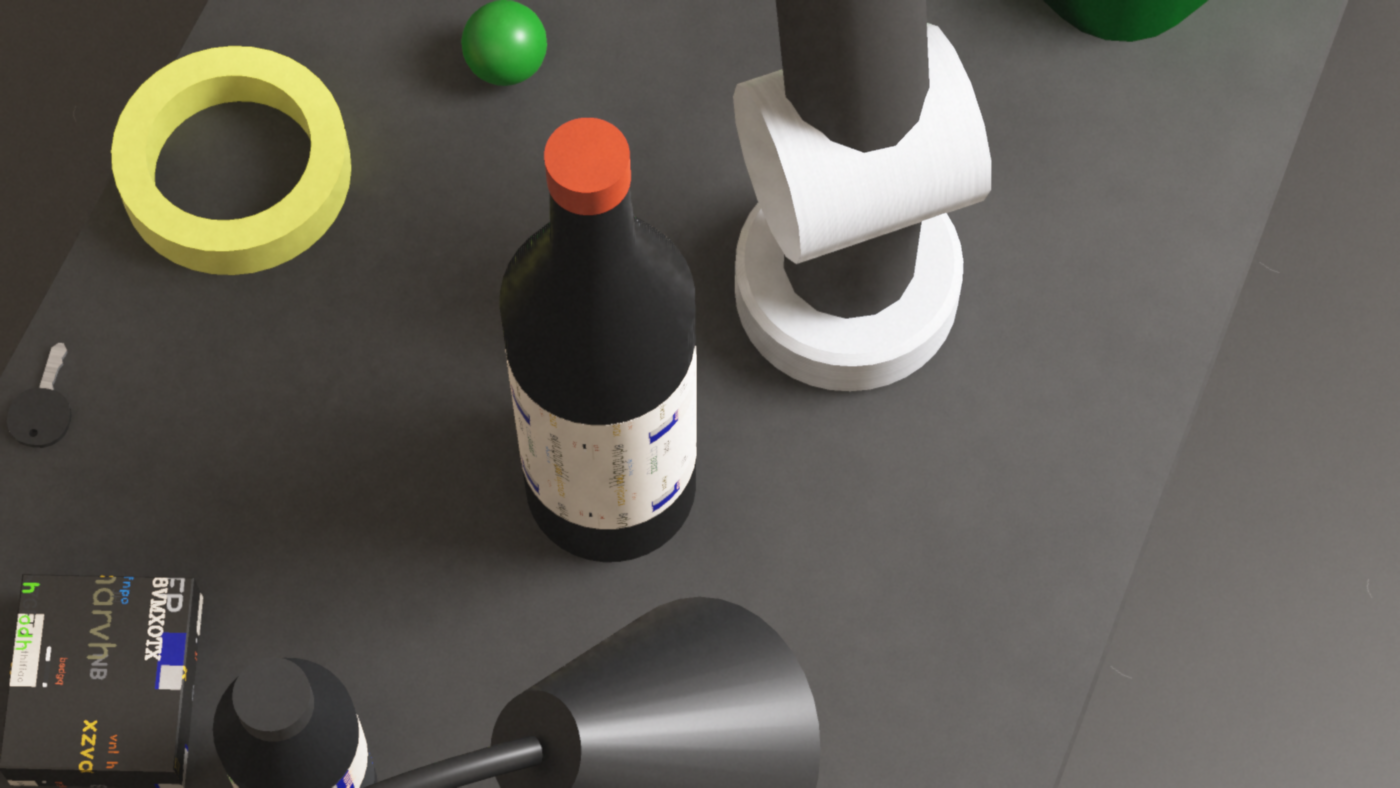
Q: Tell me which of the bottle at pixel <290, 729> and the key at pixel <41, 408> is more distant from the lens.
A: The key.
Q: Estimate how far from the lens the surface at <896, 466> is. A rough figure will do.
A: Approx. 1.3 meters.
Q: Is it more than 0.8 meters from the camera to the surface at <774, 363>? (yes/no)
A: Yes.
